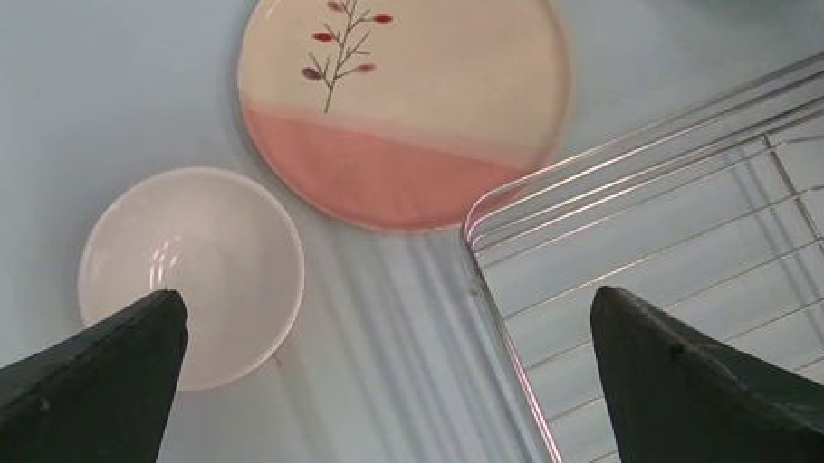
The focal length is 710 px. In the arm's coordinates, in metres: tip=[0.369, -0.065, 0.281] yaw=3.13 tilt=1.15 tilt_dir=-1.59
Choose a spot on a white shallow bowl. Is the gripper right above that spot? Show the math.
White shallow bowl: pixel (200, 234)
Where the gripper would land: (388, 375)
Error right in the picture ~ -0.111 m
Error up in the picture ~ 0.082 m
Picture right, in the arm's axes = (cos(yaw), sin(yaw)) = (cos(3.13), sin(3.13)) = (-1.000, 0.012)
Picture up, in the arm's axes = (-sin(yaw), cos(yaw)) = (-0.012, -1.000)
Move = error right * picture right + error up * picture up = -0.111 * (-1.000, 0.012) + 0.082 * (-0.012, -1.000) = (0.110, -0.083) m
Target = tip + move = (0.369, -0.065) + (0.110, -0.083) = (0.479, -0.148) m
Distance to move = sqrt(0.110**2 + (-0.083)**2) = 0.138 m
Lined up (within 0.02 m)? 0.138 >= 0.02, so no
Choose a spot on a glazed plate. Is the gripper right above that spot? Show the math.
Glazed plate: pixel (406, 62)
Where the gripper would land: (388, 375)
Error right in the picture ~ 0.012 m
Error up in the picture ~ 0.193 m
Picture right, in the arm's axes = (cos(yaw), sin(yaw)) = (cos(3.13), sin(3.13)) = (-1.000, 0.012)
Picture up, in the arm's axes = (-sin(yaw), cos(yaw)) = (-0.012, -1.000)
Move = error right * picture right + error up * picture up = 0.012 * (-1.000, 0.012) + 0.193 * (-0.012, -1.000) = (-0.014, -0.193) m
Target = tip + move = (0.369, -0.065) + (-0.014, -0.193) = (0.355, -0.258) m
Distance to move = sqrt((-0.014)**2 + (-0.193)**2) = 0.194 m
Lined up (within 0.02 m)? 0.194 >= 0.02, so no
